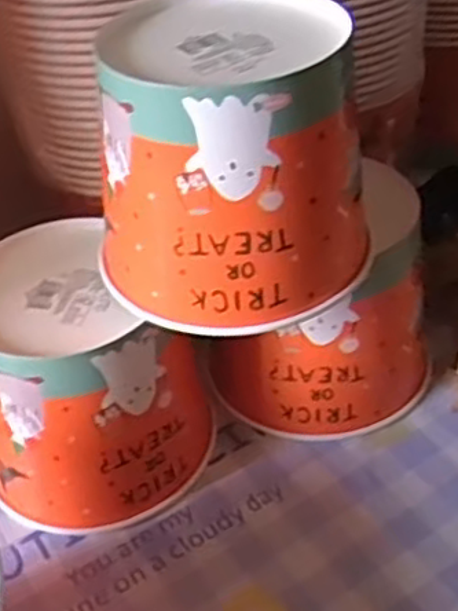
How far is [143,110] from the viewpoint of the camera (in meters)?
0.388

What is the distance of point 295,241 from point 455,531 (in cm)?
21.1

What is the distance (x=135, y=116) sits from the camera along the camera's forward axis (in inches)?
15.47

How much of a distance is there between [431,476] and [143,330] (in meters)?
0.212

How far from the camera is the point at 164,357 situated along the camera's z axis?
0.487m

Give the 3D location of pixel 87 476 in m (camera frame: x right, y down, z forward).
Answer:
(-0.085, 0.102, 0.494)

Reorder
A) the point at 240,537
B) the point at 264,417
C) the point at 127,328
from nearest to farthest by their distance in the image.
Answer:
the point at 127,328
the point at 240,537
the point at 264,417

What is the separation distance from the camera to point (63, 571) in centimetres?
49.8

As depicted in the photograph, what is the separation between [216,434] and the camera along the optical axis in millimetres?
573

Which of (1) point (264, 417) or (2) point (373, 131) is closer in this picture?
(1) point (264, 417)

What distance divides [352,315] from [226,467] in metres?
0.134

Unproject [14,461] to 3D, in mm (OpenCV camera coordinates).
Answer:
(-131, 95, 498)

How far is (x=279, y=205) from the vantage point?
40.5 cm

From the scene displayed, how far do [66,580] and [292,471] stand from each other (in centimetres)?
15.8

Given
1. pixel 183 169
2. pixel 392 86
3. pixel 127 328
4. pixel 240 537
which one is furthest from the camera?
pixel 392 86

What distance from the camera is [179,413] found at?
51.5cm

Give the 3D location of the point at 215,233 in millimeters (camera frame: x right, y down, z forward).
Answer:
(-7, -36, 411)

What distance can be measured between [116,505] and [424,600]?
0.185 metres

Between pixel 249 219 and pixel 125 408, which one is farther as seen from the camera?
pixel 125 408

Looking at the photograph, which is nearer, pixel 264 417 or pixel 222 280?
pixel 222 280

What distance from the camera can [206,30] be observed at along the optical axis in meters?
0.440

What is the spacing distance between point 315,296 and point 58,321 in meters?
0.150

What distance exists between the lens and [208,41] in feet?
1.420
